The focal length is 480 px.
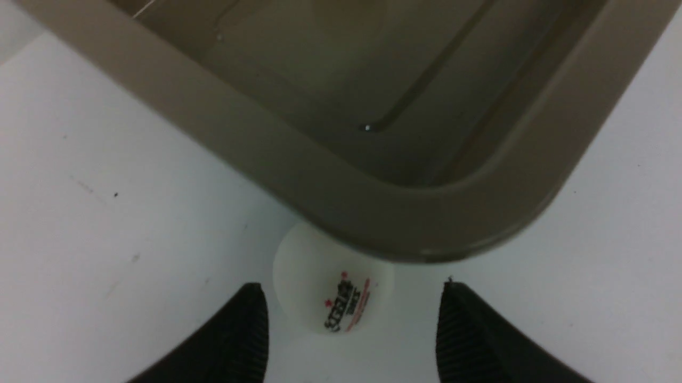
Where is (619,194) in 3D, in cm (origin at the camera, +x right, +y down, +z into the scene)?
(11.2, -0.1, 19.6)

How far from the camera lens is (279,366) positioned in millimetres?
172

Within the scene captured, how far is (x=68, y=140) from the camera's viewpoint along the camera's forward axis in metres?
0.219

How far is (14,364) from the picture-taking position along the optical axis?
176 millimetres

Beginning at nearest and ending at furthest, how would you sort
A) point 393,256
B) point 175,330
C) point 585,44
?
point 393,256 < point 585,44 < point 175,330

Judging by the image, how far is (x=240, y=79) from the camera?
23.0cm

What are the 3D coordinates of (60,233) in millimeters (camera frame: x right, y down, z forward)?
(-116, 15, 199)

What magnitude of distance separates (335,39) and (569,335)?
0.549ft

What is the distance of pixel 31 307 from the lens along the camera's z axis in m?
0.185

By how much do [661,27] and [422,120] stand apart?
106 millimetres

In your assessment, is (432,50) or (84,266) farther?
(432,50)

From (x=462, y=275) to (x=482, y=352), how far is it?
0.327 feet

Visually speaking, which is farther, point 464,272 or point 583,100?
point 464,272

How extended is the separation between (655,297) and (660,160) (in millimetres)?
61

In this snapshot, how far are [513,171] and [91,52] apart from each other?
0.107 meters

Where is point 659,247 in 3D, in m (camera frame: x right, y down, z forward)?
(0.122, 0.019, 0.186)

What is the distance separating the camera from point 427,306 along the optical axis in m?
0.179

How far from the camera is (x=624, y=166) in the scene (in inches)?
7.95

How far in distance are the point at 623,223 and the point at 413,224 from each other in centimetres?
13.4

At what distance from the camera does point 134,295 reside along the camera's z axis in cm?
18.5

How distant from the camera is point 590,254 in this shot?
0.186 meters

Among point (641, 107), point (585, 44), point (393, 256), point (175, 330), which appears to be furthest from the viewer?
point (641, 107)

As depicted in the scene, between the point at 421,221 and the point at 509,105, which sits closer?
the point at 421,221
